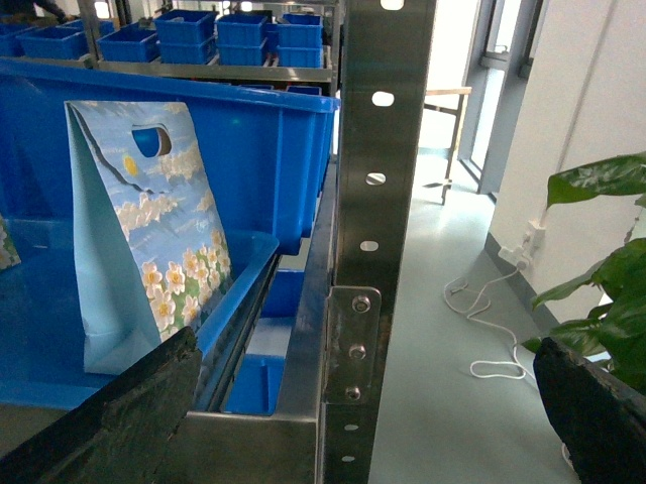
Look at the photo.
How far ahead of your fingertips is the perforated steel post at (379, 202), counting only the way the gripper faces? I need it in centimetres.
16.4 cm
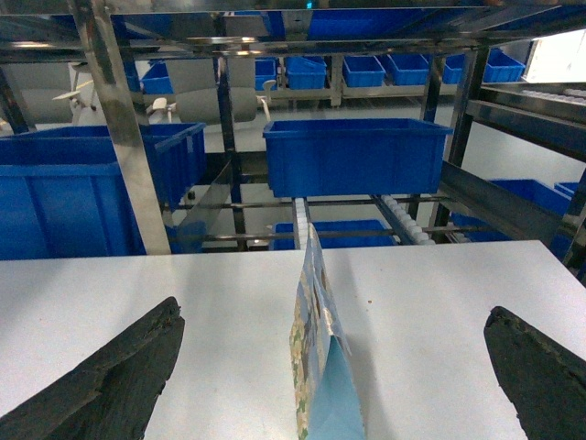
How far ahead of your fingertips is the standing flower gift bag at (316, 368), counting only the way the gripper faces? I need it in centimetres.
10.6 cm
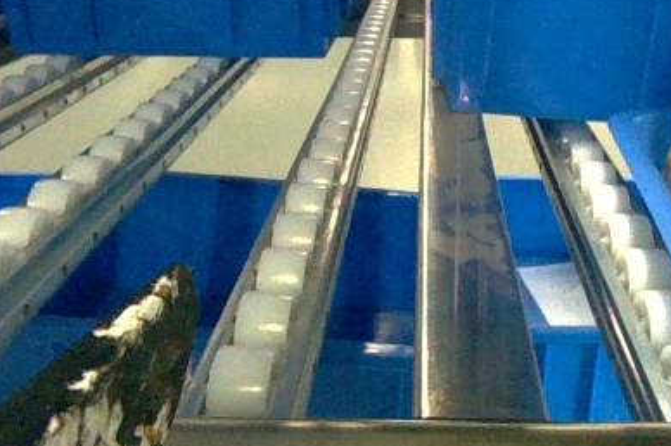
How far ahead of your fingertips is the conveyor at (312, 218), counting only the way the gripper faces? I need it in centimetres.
22.4 cm
